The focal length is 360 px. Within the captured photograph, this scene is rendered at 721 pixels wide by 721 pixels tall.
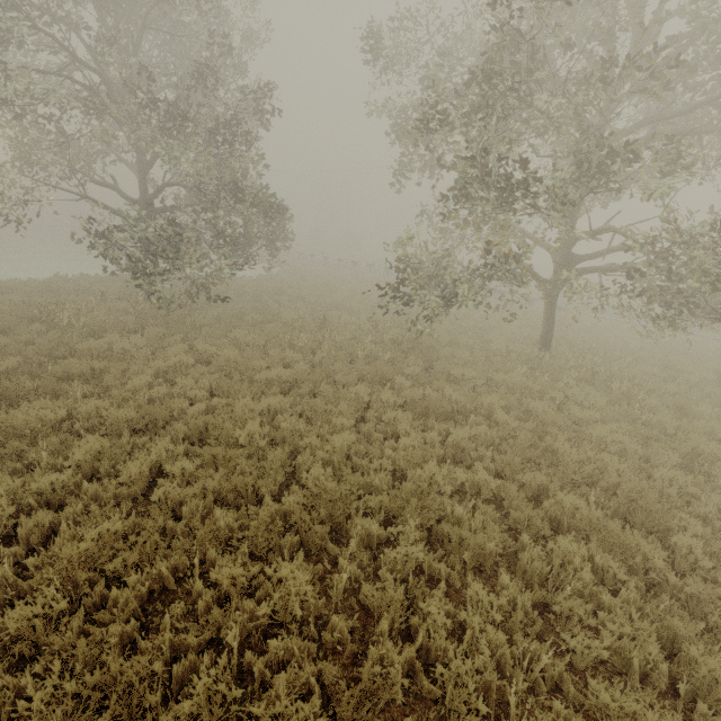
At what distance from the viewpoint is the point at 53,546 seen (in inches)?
165

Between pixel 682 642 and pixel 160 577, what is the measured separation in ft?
18.6

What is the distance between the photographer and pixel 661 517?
17.3 ft

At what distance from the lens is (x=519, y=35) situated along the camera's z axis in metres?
6.93

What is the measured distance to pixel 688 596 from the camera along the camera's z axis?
171 inches

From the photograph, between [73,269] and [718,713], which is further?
[73,269]

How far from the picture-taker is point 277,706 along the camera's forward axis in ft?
8.96

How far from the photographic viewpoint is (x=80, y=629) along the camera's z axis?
349 cm

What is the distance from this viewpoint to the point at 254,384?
873cm

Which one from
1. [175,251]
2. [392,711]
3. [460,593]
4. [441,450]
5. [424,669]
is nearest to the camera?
[392,711]

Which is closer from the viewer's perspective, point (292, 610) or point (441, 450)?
point (292, 610)

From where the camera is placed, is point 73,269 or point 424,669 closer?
point 424,669

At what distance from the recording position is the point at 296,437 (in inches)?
257

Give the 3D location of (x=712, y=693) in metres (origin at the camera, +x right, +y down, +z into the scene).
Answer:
(3.32, 3.14, 3.40)

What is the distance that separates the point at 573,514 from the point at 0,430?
9121mm

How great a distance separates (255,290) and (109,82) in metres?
10.4

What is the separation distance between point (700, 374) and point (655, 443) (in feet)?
22.3

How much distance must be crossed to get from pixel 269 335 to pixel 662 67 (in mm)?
13578

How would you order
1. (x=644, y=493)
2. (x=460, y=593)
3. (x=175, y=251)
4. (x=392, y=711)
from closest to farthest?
1. (x=392, y=711)
2. (x=460, y=593)
3. (x=644, y=493)
4. (x=175, y=251)

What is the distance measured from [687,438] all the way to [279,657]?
375 inches

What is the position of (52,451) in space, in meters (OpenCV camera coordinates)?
(-4.99, 1.47, 5.84)

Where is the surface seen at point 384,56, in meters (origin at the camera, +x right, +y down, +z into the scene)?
(0.82, -10.28, 12.21)

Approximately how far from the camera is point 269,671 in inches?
136
